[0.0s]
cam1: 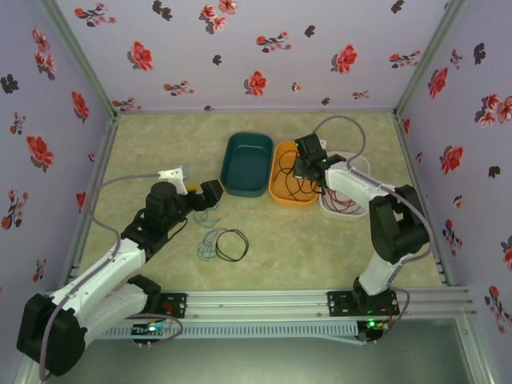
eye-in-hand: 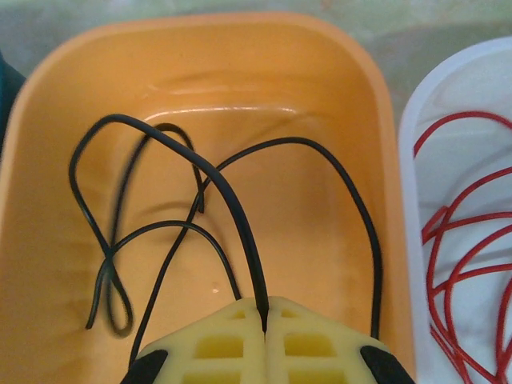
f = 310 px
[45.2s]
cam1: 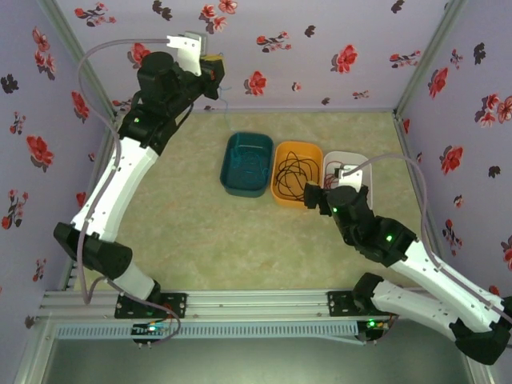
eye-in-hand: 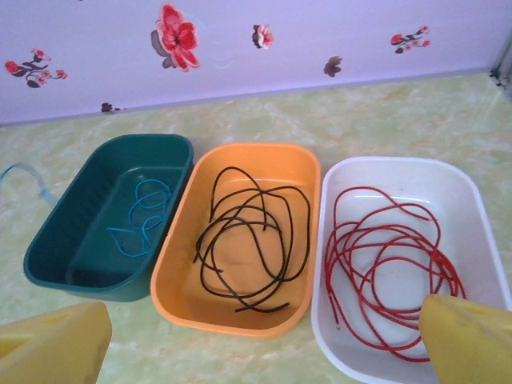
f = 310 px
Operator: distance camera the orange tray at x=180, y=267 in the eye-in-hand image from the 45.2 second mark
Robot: 14.4 in
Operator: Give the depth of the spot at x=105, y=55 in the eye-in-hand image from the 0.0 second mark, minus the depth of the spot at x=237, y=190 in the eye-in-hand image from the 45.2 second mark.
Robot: -12.0 in
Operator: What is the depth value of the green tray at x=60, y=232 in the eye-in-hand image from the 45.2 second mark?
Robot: 15.9 in
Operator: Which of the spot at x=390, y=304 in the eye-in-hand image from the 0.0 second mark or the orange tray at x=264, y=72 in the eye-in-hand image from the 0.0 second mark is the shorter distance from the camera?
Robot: The spot at x=390, y=304 in the eye-in-hand image from the 0.0 second mark
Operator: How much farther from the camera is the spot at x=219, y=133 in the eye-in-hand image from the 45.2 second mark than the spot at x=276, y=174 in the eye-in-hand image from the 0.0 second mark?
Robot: 14.6 in
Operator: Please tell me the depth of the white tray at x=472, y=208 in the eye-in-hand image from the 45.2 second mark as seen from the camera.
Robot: 12.7 in
